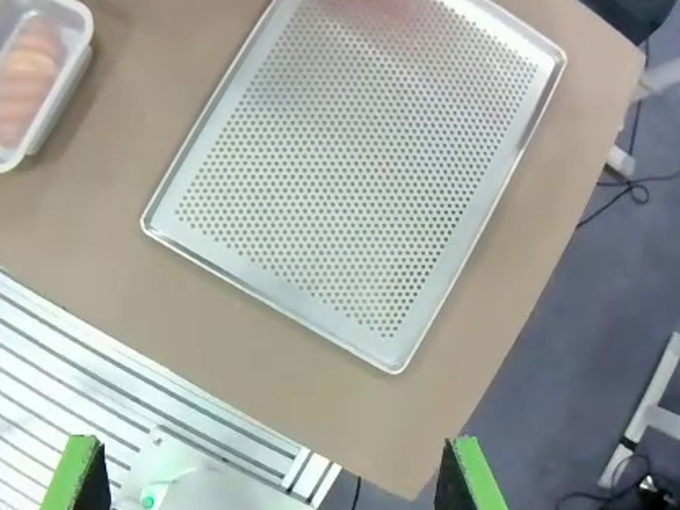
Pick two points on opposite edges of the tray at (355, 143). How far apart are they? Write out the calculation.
Real span ~ 31.2 cm
Edges: (229, 65), (491, 217)
Apparent span = sqrt((491 - 229)**2 + (217 - 65)**2) = 303 px
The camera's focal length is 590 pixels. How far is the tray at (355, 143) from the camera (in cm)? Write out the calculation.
Distance = focal length * real span / apparent span = 590 * 31.2 / 303 = 60.8 cm
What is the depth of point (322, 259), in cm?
59.2
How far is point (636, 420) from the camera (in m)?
1.46
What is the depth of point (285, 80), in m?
0.58
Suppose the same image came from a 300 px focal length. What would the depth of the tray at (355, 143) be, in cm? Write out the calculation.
Distance = focal length * real span / apparent span = 300 * 31.2 / 303 = 30.9 cm
